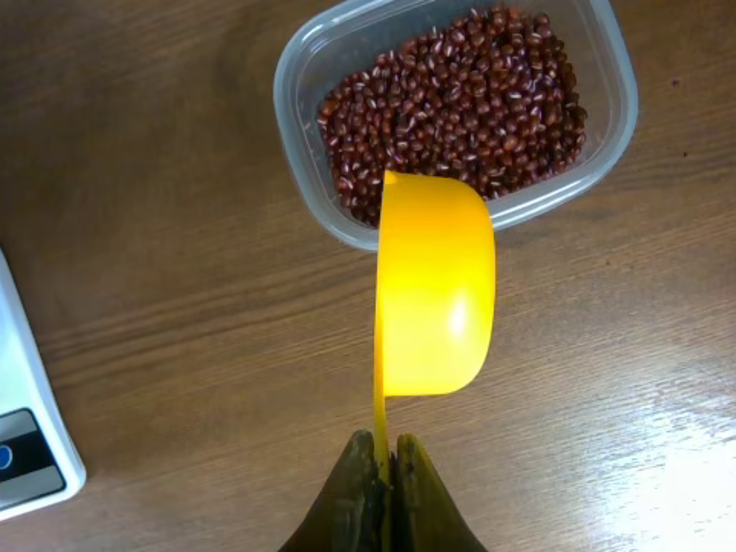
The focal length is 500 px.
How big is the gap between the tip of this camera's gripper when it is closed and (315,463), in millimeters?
233

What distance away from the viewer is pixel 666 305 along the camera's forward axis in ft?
0.95

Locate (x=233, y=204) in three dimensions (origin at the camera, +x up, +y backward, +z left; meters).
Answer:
(0.044, -0.310, 0.082)

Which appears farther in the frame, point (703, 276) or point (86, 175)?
point (86, 175)

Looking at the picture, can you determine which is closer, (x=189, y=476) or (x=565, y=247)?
(x=565, y=247)

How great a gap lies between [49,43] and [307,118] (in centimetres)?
19.3

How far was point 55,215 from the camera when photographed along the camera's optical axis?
1.051 feet

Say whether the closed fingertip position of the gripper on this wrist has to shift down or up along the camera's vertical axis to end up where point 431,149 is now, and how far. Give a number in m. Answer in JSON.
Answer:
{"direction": "up", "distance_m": 0.100}

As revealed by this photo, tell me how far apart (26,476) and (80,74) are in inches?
9.78

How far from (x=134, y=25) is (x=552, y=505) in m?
0.39

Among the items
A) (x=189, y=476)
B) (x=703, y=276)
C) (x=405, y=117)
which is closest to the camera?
(x=405, y=117)

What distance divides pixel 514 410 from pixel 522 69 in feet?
0.63

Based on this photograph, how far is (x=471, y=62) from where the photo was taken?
0.25 m

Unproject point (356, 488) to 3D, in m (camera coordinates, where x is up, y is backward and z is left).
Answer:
(-0.030, -0.070, 0.002)

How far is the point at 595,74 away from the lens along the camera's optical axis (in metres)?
0.23

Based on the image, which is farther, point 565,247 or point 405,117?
point 565,247

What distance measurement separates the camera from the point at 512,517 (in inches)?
11.80

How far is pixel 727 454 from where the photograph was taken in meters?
0.29

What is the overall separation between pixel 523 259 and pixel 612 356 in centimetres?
7.9

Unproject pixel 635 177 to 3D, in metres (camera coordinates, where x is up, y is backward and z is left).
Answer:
(0.059, -0.289, -0.160)

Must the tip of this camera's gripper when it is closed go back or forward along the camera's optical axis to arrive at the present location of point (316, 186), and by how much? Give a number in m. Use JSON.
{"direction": "forward", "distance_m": 0.139}

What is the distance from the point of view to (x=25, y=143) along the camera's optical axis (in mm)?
321

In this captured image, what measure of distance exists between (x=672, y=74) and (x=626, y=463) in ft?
0.77

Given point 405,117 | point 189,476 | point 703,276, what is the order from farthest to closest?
1. point 189,476
2. point 703,276
3. point 405,117

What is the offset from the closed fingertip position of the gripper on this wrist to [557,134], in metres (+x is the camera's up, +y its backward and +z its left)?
(0.107, -0.154, -0.092)

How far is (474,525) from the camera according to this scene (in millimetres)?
302

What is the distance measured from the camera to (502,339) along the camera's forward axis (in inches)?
11.73
